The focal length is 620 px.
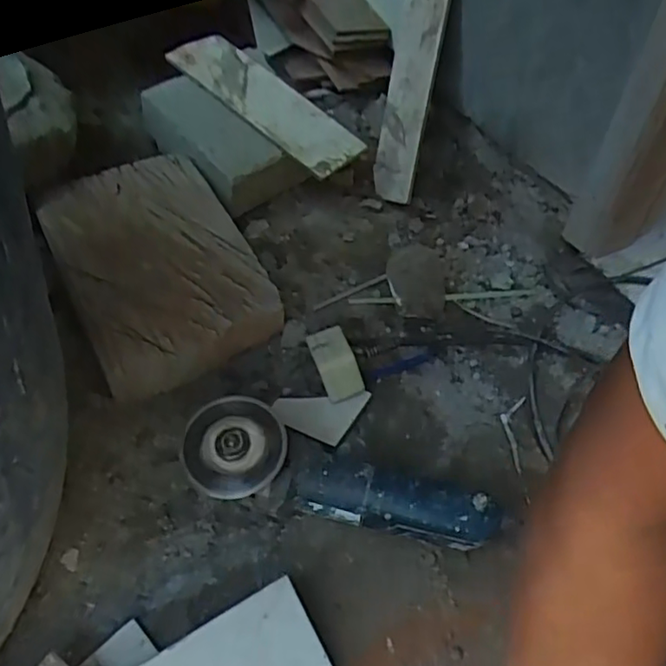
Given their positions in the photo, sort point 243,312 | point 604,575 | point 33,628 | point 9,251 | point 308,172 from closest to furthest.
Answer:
point 604,575 → point 9,251 → point 33,628 → point 243,312 → point 308,172

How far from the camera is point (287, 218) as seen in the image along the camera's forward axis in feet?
2.828

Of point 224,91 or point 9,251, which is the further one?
point 224,91

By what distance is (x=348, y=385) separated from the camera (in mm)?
669

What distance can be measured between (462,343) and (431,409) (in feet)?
0.338

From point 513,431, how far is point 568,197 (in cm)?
29.5

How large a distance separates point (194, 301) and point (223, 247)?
0.296 ft

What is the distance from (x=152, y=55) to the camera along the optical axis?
0.960 metres

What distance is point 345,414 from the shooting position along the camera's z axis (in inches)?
26.55

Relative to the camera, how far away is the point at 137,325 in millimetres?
648

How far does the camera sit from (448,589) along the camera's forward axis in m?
0.562

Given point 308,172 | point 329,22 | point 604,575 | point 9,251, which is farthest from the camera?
point 329,22

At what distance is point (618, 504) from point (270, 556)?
38.7cm

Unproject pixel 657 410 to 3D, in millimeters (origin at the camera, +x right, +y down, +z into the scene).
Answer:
(128, 31, 245)

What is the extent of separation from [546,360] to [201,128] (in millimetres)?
538

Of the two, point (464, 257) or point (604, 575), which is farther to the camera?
point (464, 257)

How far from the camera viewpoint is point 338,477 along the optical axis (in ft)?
1.841

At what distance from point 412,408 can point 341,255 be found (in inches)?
9.94

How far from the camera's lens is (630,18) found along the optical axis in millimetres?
572

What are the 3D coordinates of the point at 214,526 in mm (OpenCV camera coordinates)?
(-113, 185, 590)

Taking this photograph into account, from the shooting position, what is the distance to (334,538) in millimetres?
590

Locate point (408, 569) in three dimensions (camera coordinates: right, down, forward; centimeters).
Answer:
(7.1, 22.1, 57.9)

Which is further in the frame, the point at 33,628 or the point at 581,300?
the point at 581,300
